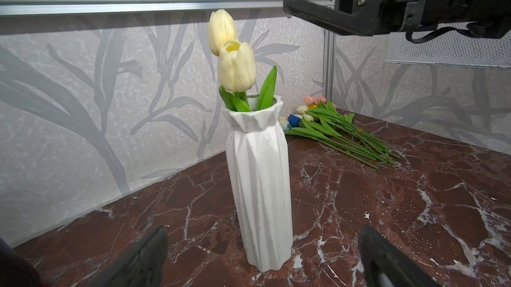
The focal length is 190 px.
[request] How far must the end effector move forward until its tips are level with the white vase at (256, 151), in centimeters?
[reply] 11.8
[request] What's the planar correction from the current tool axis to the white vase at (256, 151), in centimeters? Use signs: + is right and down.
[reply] (-0.4, 3.1)
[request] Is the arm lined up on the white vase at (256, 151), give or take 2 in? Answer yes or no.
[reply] Yes.
